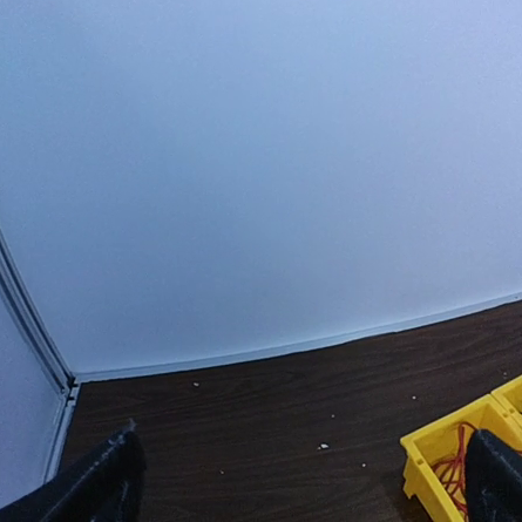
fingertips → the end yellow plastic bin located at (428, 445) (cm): 33.4
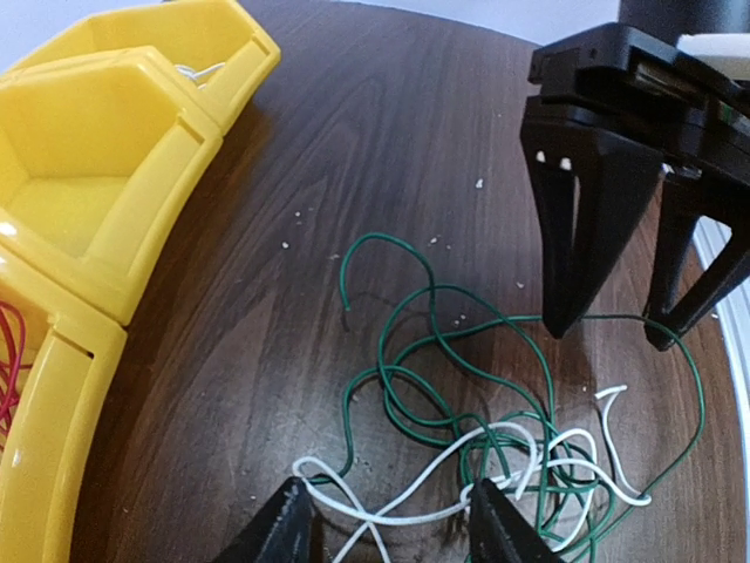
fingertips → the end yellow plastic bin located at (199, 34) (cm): 32.1
